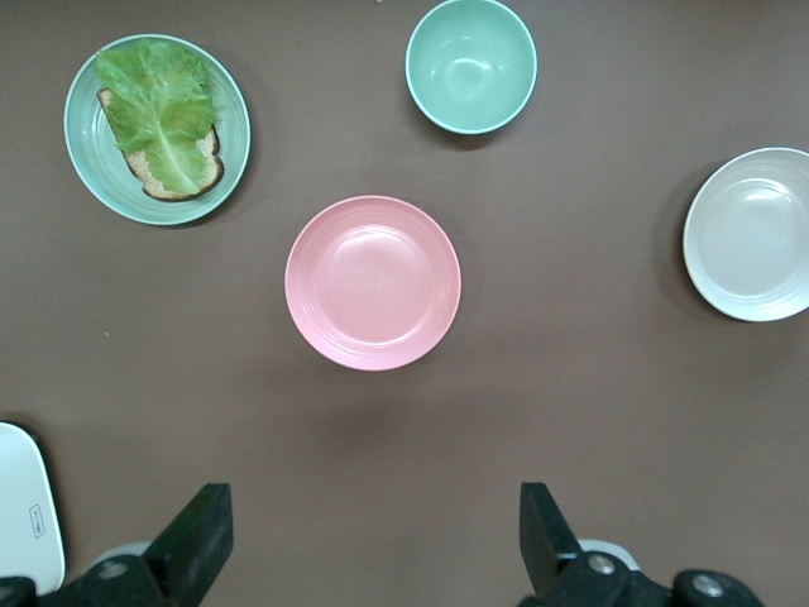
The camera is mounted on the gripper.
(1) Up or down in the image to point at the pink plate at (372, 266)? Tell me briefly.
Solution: Needs to go up.
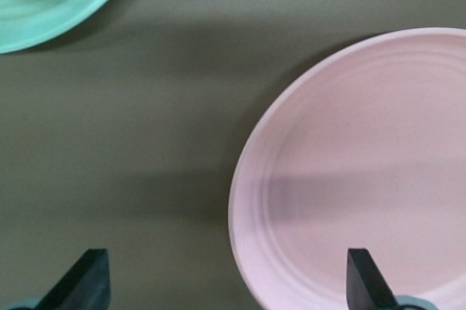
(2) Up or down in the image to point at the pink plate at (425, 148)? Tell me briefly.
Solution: Needs to go up.
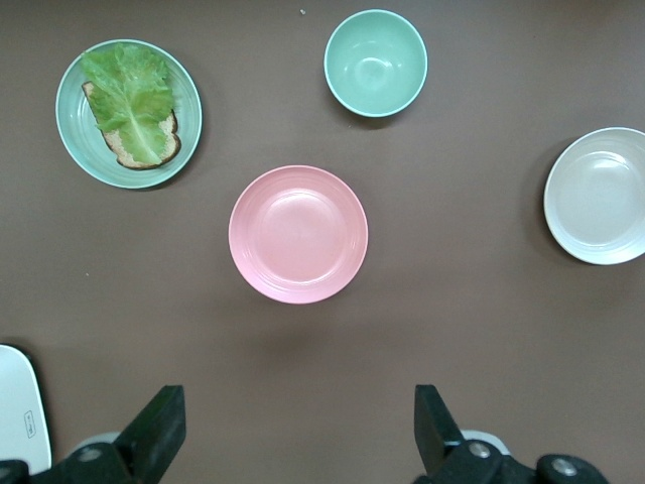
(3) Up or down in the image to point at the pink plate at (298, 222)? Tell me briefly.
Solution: Needs to go up.
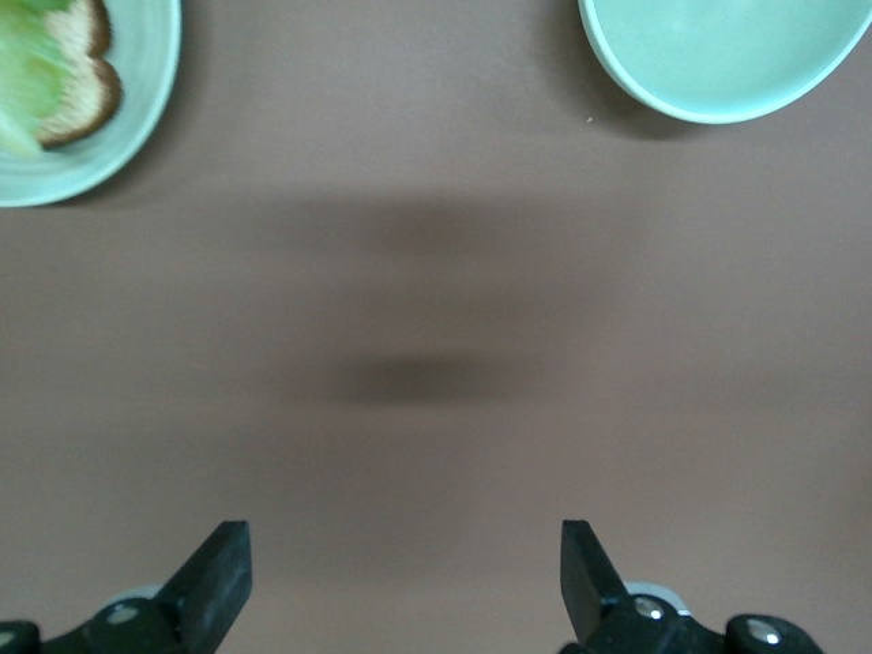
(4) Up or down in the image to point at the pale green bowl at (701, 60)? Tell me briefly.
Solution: Needs to go up.
